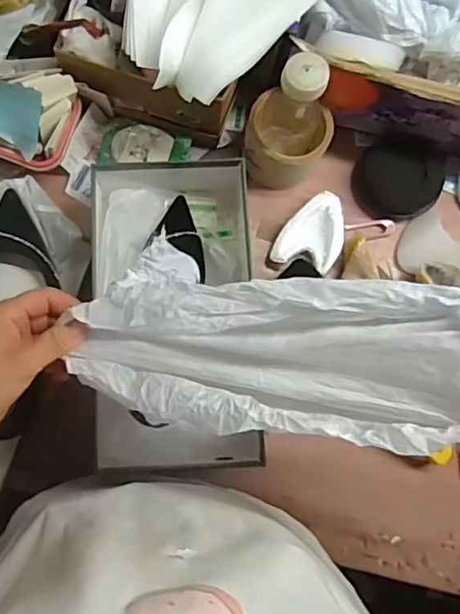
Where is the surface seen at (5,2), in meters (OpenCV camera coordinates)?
(-0.231, -0.314, 0.549)

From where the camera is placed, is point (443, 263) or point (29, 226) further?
point (443, 263)

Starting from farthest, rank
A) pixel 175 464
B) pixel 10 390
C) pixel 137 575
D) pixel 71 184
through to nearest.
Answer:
1. pixel 71 184
2. pixel 175 464
3. pixel 10 390
4. pixel 137 575

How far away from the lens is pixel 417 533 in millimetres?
637

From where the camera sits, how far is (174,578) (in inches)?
13.19

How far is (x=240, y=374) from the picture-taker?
0.39m

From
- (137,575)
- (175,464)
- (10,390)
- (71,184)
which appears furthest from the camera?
(71,184)

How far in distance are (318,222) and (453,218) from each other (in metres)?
0.16

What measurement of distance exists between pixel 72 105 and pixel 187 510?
41.5cm

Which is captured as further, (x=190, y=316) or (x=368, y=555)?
(x=368, y=555)

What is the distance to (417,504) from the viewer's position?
0.64 meters

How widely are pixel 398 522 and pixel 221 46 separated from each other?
0.51 m

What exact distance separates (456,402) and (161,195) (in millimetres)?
396

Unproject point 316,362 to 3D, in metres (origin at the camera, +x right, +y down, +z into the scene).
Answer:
(0.054, 0.034, 0.379)

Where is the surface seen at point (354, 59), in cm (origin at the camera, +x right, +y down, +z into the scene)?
(11.8, -23.7, 54.4)

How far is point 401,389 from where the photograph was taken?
0.37m

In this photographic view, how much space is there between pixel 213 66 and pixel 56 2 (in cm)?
19.7

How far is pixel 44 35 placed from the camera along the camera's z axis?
54.3 centimetres

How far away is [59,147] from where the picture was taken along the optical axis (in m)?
0.59

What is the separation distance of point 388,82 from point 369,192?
0.492 feet

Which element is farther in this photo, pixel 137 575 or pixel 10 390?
pixel 10 390

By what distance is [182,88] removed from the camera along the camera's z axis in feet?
1.79

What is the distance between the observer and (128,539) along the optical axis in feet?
1.23
